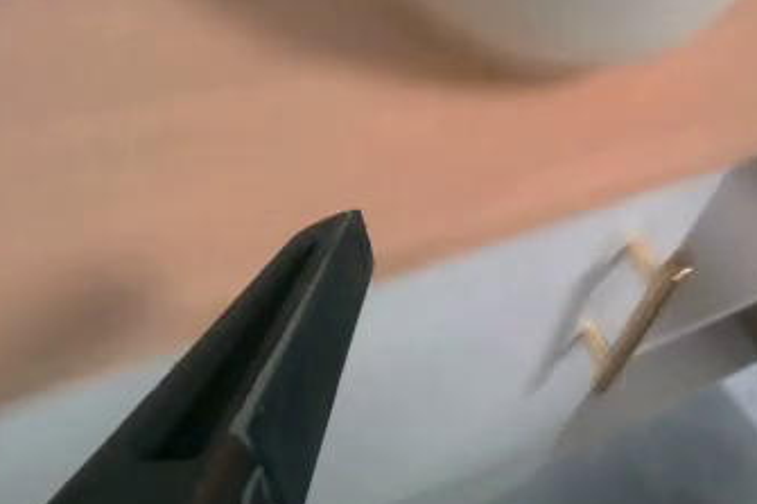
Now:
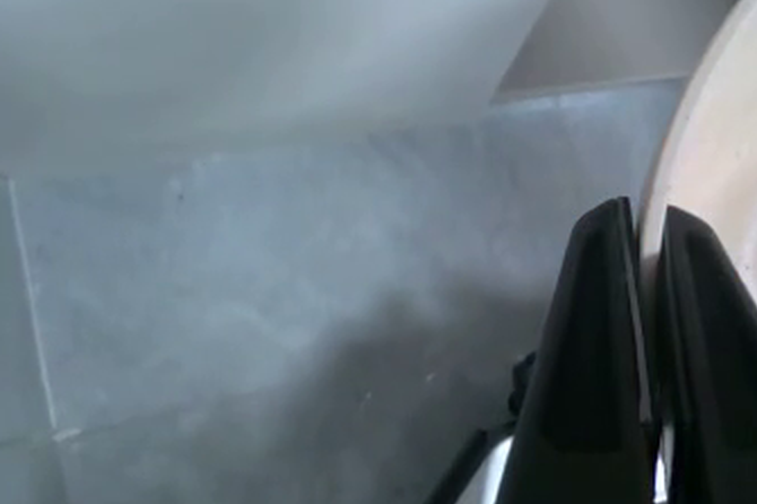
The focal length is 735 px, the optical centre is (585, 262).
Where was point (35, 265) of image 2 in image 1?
out of view
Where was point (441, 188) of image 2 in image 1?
out of view
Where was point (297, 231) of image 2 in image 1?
out of view
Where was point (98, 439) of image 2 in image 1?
out of view
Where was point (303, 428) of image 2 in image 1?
out of view
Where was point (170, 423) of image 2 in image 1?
out of view
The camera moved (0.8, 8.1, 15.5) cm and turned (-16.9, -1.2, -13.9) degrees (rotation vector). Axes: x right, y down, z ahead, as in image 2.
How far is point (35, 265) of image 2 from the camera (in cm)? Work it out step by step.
In image 1: out of view, so can't triangulate
Depth: about 66.5 cm
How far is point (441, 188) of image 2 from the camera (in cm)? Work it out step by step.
In image 1: out of view, so can't triangulate
Depth: about 79.0 cm
